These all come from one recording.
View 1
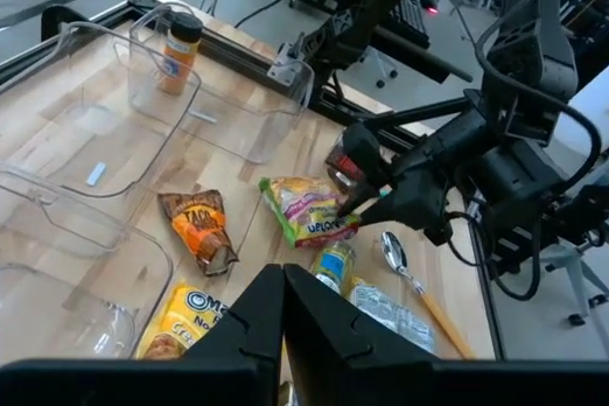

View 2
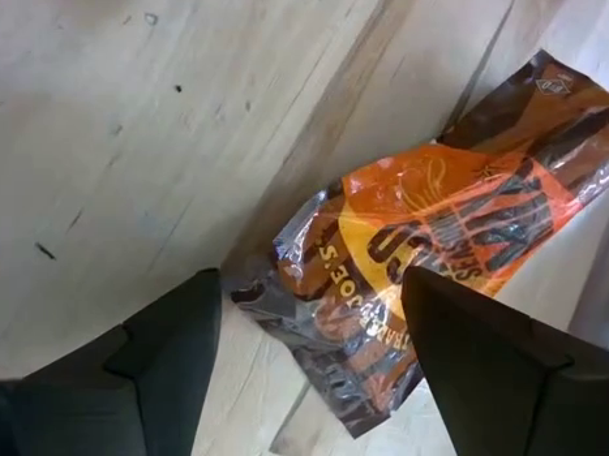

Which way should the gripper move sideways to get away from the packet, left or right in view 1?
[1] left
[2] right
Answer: [2] right
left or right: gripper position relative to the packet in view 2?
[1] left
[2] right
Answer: [1] left
